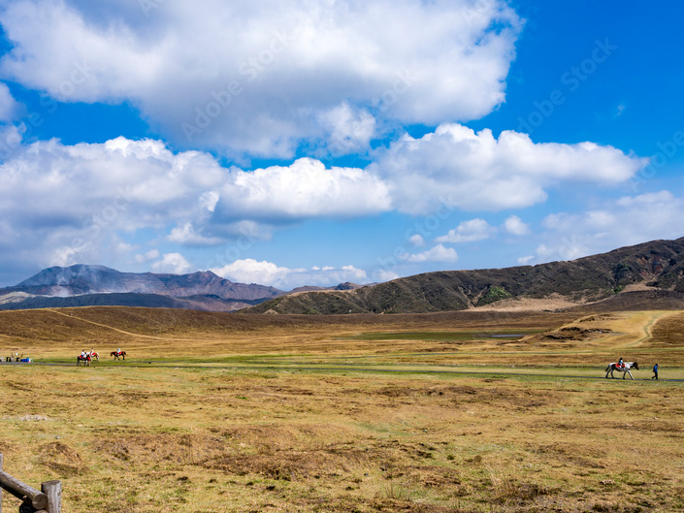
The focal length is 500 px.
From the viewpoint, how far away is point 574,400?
90.6 ft

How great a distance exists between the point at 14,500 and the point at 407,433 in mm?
13355

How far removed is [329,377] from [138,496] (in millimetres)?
26795

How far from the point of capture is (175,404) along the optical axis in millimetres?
23439

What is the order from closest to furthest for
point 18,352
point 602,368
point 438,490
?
point 438,490 < point 602,368 < point 18,352

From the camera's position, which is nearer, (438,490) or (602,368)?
(438,490)

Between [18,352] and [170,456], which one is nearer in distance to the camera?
[170,456]

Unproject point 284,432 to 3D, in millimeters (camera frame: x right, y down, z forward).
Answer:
(-2100, 6444, 17672)

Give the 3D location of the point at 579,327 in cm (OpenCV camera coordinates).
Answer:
(3520, 1088, 7798)

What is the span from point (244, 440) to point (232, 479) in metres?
4.21

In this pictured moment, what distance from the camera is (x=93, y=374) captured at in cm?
3592

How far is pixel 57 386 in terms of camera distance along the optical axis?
28.4 m

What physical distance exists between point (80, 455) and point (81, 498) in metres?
3.64

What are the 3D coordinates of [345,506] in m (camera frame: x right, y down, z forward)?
(0.07, 5.46, 10.63)

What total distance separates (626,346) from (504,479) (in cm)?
6120

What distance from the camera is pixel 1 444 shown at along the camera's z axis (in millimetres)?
12793

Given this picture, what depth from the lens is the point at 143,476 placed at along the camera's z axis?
39.4 feet

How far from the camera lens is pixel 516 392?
2918 centimetres

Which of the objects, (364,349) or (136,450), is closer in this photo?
(136,450)

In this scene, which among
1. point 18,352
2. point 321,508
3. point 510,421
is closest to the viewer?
point 321,508

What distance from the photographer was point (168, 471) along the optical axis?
12688 mm

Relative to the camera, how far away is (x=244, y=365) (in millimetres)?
46915

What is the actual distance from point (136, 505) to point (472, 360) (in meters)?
44.7
